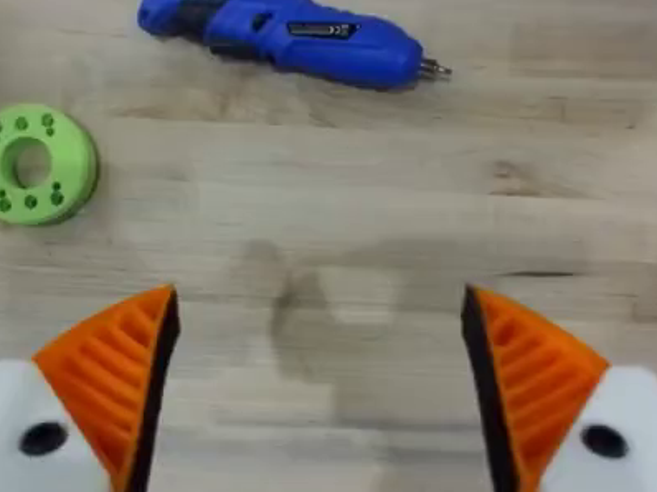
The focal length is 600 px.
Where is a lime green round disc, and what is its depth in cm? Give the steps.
Location: (42, 203)
Opposite edges: (32, 104), (32, 223)
Apparent size = 223 - 104 = 119 px
True size ≈ 8.7 cm
Depth = focal length * true size / apparent size = 600 * 8.7 / 119 = 43.9 cm
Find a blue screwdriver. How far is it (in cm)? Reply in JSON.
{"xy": [263, 25], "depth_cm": 42.3}
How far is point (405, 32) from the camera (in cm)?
46.1
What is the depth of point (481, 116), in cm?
46.0
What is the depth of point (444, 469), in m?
0.456
